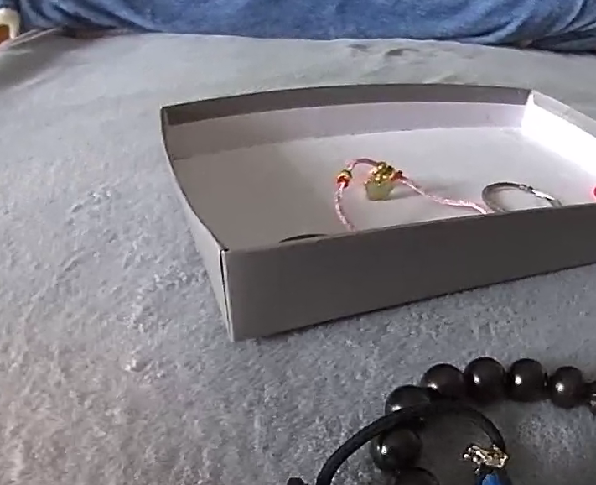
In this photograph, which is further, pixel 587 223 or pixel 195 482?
pixel 587 223

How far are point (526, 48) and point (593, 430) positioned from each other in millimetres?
1044

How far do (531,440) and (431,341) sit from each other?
0.05 metres

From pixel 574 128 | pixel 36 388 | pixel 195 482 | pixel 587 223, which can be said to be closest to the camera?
pixel 195 482

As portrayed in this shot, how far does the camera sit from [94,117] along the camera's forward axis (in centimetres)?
42.7

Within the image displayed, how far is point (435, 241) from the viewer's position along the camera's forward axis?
17.8 cm

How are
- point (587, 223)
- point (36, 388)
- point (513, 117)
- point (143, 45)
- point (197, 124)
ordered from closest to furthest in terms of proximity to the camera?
point (36, 388) < point (587, 223) < point (197, 124) < point (513, 117) < point (143, 45)

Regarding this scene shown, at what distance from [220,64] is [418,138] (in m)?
0.33

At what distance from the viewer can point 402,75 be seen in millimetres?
562

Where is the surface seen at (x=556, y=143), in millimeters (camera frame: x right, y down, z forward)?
(197, -87, 369)

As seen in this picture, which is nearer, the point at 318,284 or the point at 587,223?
the point at 318,284

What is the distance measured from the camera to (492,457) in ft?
0.42

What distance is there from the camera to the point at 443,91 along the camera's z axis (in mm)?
367

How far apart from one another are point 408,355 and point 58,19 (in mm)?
971

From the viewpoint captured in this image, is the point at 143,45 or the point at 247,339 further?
the point at 143,45

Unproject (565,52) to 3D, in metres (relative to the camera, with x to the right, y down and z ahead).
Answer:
(0.564, -0.462, 1.006)

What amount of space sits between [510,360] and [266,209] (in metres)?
0.14

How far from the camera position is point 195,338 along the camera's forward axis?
0.590 ft

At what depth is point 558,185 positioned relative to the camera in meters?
0.30

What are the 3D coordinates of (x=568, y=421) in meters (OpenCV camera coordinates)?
(0.085, 0.055, 0.140)

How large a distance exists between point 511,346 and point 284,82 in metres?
0.40

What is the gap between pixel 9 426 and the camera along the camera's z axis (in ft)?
0.47

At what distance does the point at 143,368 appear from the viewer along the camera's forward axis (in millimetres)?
166
